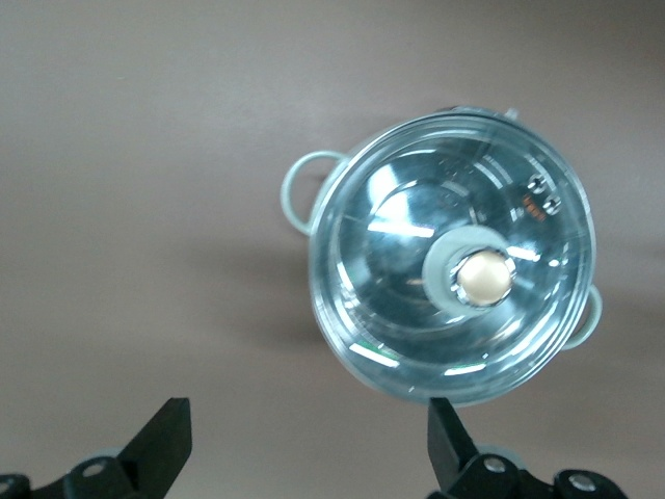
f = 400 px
<question>To centre the lid at (453, 246) in view, should the wrist camera pan right or left?</question>
<answer>Right.</answer>
<question>If the beige knob at (485, 272) were pushed to the right in the image, would it end up nearer the photo's centre?</question>
<answer>No.</answer>
